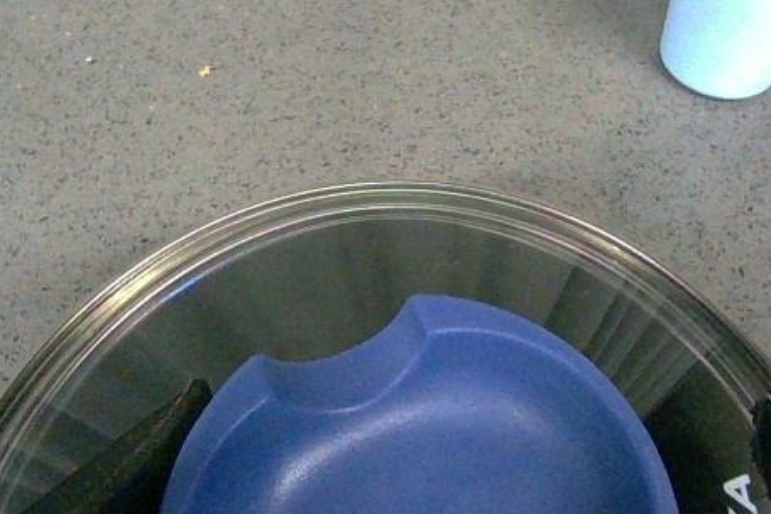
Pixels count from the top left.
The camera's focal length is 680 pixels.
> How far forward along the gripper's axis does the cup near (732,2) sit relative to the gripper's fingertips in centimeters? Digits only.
21
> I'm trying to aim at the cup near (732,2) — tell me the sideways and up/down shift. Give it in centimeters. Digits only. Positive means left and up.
[-12, +3]
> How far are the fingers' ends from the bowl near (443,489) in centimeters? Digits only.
2
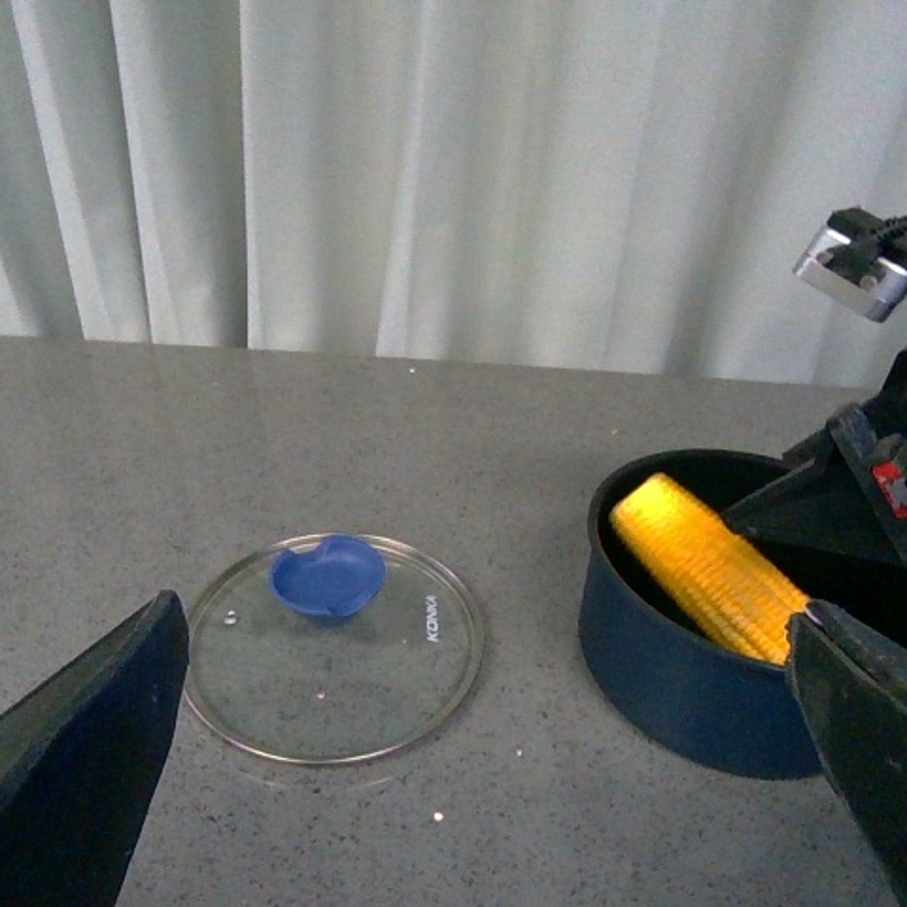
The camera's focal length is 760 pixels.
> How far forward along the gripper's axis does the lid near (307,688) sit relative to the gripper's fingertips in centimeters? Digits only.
20
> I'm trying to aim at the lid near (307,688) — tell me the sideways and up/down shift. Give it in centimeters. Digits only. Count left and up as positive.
[+6, -23]
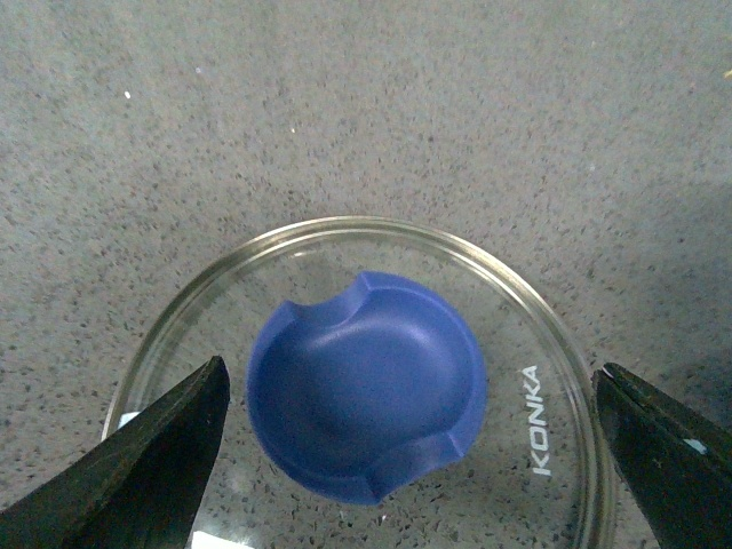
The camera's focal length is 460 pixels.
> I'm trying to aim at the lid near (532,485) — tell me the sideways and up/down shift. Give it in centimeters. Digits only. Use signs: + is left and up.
[-5, -6]
